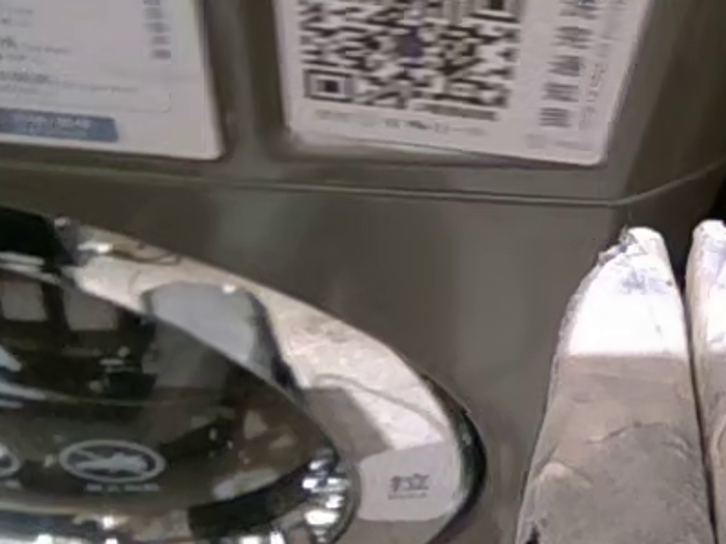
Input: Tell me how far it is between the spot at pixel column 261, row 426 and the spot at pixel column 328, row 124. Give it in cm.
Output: 27.7 cm
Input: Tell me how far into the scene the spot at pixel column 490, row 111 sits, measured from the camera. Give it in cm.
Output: 36.4 cm
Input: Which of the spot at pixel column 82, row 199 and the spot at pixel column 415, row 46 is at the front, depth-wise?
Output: the spot at pixel column 415, row 46
